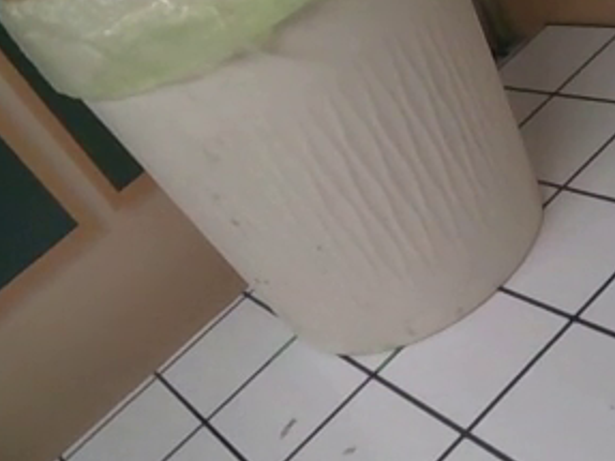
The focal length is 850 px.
distance from camera to the cream bin at [348, 138]?
A. 47.8 cm B. 104.5 cm
A. 47.8 cm
Distance of the spot at pixel [217, 22] from the lens?
A. 42.9 cm B. 81.8 cm
A. 42.9 cm
Give me the range from the camera to the spot at pixel [301, 339].
A. 64.6 cm B. 43.8 cm
A. 64.6 cm
Report the depth value at the spot at pixel [588, 142].
A. 40.2 cm B. 64.3 cm
B. 64.3 cm
How far is the spot at pixel [234, 277] from me, looking through this camera?
A. 365.1 cm B. 135.2 cm C. 82.2 cm D. 222.2 cm
C. 82.2 cm
What depth does the camera see the spot at pixel [48, 320] at?
A. 74.7 cm B. 44.6 cm C. 26.7 cm D. 15.9 cm
A. 74.7 cm
what's the real distance the spot at pixel [301, 339] to the cream bin at [348, 138]
A. 34.4 cm B. 21.7 cm
B. 21.7 cm
How far into the scene is the spot at pixel [493, 436], counting from the camera?
A. 46.9 cm B. 21.8 cm C. 10.1 cm D. 4.7 cm
A. 46.9 cm
